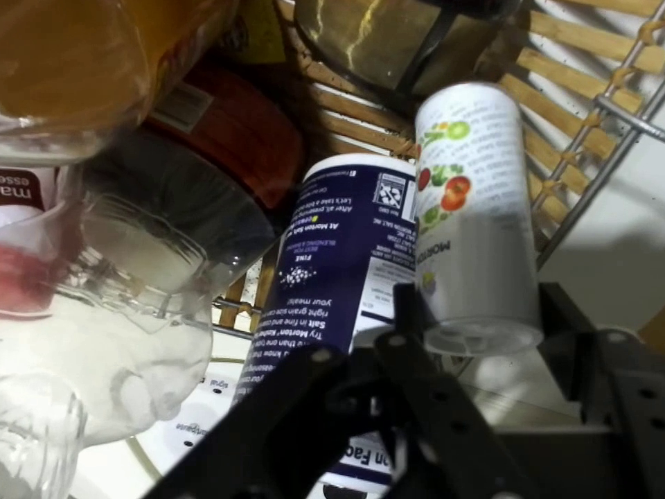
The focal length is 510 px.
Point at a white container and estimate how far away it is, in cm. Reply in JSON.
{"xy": [472, 215], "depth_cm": 16.0}
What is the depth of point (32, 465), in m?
0.13
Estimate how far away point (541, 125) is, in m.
0.24
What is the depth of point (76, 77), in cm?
13.3
